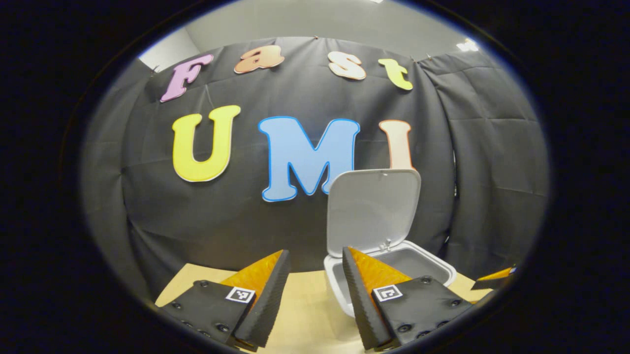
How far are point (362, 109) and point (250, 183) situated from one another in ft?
1.89

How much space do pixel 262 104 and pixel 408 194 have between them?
610 millimetres

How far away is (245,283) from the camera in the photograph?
0.07 metres

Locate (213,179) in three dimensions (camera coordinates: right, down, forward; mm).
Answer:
(-392, 1, 519)

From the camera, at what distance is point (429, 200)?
64.8cm

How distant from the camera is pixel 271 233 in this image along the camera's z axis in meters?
0.57

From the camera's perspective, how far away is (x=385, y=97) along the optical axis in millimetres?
620

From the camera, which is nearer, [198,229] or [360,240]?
[360,240]

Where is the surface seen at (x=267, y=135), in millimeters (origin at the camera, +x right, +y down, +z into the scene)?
(-177, -183, 539)

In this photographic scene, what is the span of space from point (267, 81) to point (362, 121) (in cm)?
45.0

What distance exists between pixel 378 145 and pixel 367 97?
260 millimetres

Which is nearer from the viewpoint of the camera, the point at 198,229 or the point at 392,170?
the point at 392,170

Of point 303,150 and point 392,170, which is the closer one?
point 392,170

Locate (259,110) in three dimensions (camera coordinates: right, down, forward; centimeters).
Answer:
(-22.1, -30.4, 53.5)

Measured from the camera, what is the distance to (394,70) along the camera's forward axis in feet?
2.04

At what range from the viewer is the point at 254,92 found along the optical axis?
52.1 cm

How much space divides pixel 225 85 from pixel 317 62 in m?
0.44

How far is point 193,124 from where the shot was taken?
0.47 meters

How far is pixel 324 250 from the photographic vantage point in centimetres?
63.0

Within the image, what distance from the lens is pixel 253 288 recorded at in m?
0.07

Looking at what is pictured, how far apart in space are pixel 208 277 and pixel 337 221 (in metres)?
0.77
